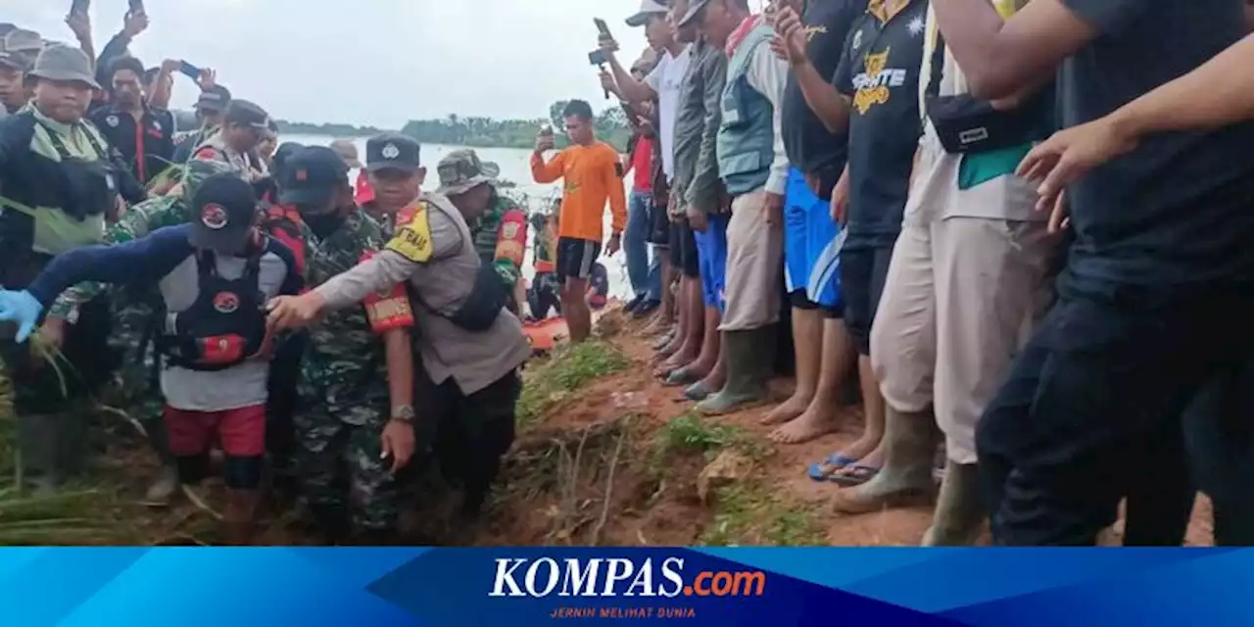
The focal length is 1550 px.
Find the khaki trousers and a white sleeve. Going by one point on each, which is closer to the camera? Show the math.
Khaki trousers: at (958, 296), depth ≈ 422.8 cm
White sleeve: at (774, 92), depth ≈ 476.4 cm
Depths: 422.8 < 476.4
Closer to the camera: khaki trousers
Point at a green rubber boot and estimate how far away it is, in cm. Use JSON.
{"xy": [898, 466], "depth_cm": 441.6}
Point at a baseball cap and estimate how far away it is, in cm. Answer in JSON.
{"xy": [223, 214], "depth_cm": 453.4}
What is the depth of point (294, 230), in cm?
452.6
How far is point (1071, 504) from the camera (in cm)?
419.8
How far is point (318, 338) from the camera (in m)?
4.583
